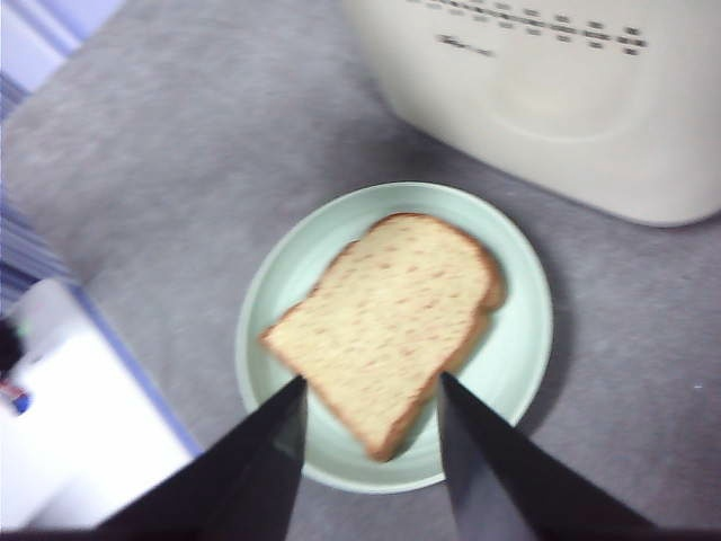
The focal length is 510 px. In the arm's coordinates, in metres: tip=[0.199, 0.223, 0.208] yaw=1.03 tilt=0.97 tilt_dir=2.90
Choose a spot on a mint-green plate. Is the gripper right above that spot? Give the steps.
Mint-green plate: pixel (504, 369)
Going straight down, the gripper lands at: (505, 493)
Gap right in the image ≈ 0.009 m
Gap up in the image ≈ 0.066 m
Image right, in the arm's axes = (cos(yaw), sin(yaw)) = (cos(1.03), sin(1.03)) = (0.515, 0.857)
Image up, in the arm's axes = (-sin(yaw), cos(yaw)) = (-0.857, 0.515)
Move = gap right · image right + gap up · image up = 0.009 · (0.515, 0.857) + 0.066 · (-0.857, 0.515) = (-0.052, 0.042) m
Goal = tip + move = (0.199, 0.223) + (-0.052, 0.042) = (0.147, 0.265) m
Distance to move = √((-0.052)² + 0.042²) = 0.067 m
Lined up (within 0.02 m)? 0.067 ≥ 0.02, so no
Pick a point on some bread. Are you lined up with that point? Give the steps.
Bread: pixel (394, 316)
Going straight down, the gripper lands at: (505, 493)
Gap right in the image ≈ -0.049 m
Gap up in the image ≈ 0.097 m
Image right, in the arm's axes = (cos(yaw), sin(yaw)) = (cos(1.03), sin(1.03)) = (0.515, 0.857)
Image up, in the arm's axes = (-sin(yaw), cos(yaw)) = (-0.857, 0.515)
Move = gap right · image right + gap up · image up = -0.049 · (0.515, 0.857) + 0.097 · (-0.857, 0.515) = (-0.108, 0.008) m
Goal = tip + move = (0.199, 0.223) + (-0.108, 0.008) = (0.091, 0.231) m
Distance to move = √((-0.108)² + 0.008²) = 0.108 m
Lined up (within 0.02 m)? 0.108 ≥ 0.02, so no
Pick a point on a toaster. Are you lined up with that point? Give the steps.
Toaster: pixel (589, 100)
Going straight down, the gripper lands at: (505, 493)
Gap right in the image ≈ 0.075 m
Gap up in the image ≈ 0.145 m
Image right, in the arm's axes = (cos(yaw), sin(yaw)) = (cos(1.03), sin(1.03)) = (0.515, 0.857)
Image up, in the arm's axes = (-sin(yaw), cos(yaw)) = (-0.857, 0.515)
Move = gap right · image right + gap up · image up = 0.075 · (0.515, 0.857) + 0.145 · (-0.857, 0.515) = (-0.086, 0.139) m
Goal = tip + move = (0.199, 0.223) + (-0.086, 0.139) = (0.113, 0.362) m
Distance to move = √((-0.086)² + 0.139²) = 0.163 m
Lined up (within 0.02 m)? 0.163 ≥ 0.02, so no
